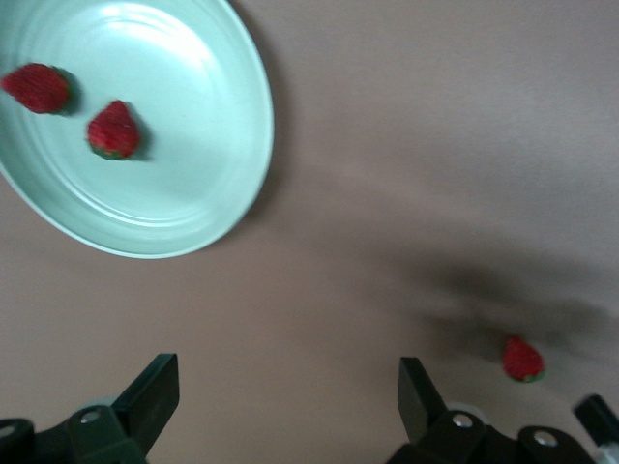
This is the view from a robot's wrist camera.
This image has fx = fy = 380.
Let me check the distance from pixel (x=485, y=200) to pixel (x=445, y=89). [cm] Return JSON.
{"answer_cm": 8.4}
Need depth of pixel (x=580, y=438) from the camera. [cm] Return JSON.
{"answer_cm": 35.3}
What distance separates pixel (x=297, y=46) from the camera (cm)? Return JSON.
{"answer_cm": 23.8}
What is the range offset of pixel (x=394, y=293) behind pixel (x=437, y=401) (cm)? Return JSON.
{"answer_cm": 18.8}
Camera distance of pixel (x=445, y=89) (cm)? Return JSON.
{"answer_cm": 24.2}
please estimate depth for pixel (x=105, y=196)
[cm] Return JSON.
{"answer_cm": 28.3}
